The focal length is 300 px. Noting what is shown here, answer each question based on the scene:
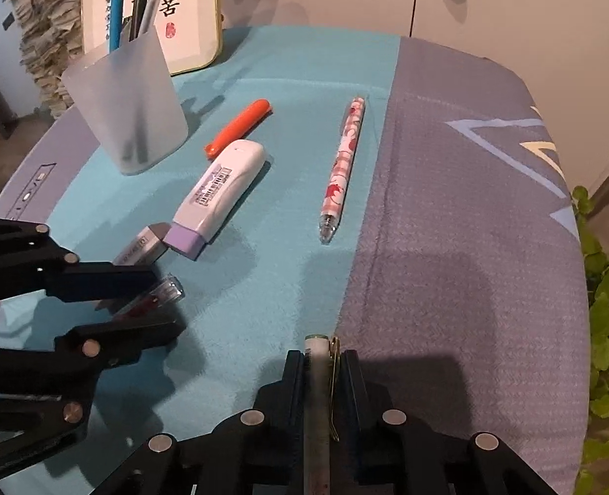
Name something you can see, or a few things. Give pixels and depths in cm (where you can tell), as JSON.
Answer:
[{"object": "frosted pen cup", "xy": [127, 107], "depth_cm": 15.7}, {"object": "framed calligraphy board", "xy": [191, 6]}, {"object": "pale pen", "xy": [317, 438], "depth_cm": 10.2}, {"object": "orange marker", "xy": [238, 129], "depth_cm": 19.9}, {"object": "patterned pen", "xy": [341, 171], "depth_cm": 17.0}, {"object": "red pen", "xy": [154, 297], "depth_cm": 14.0}]

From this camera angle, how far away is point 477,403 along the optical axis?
0.105 metres

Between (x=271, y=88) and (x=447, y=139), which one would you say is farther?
(x=271, y=88)

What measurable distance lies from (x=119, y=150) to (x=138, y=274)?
0.351ft

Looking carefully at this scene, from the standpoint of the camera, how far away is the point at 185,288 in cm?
14.6

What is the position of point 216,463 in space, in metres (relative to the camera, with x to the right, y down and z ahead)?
(-0.022, 0.049, 0.055)

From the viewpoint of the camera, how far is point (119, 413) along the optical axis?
0.366ft

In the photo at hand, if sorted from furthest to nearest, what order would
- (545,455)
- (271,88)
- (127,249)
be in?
1. (271,88)
2. (127,249)
3. (545,455)

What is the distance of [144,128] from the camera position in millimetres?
177

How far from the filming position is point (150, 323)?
4.69 inches

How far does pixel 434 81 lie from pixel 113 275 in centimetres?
29.8

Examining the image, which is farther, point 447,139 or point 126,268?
point 447,139

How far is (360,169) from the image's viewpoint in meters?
0.180

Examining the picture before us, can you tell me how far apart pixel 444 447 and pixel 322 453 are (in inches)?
2.18

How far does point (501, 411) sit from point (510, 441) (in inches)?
0.62

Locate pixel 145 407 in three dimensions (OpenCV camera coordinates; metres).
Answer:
(-0.076, 0.072, 0.114)

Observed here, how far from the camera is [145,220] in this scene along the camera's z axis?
0.173 m

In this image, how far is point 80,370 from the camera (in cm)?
7.9
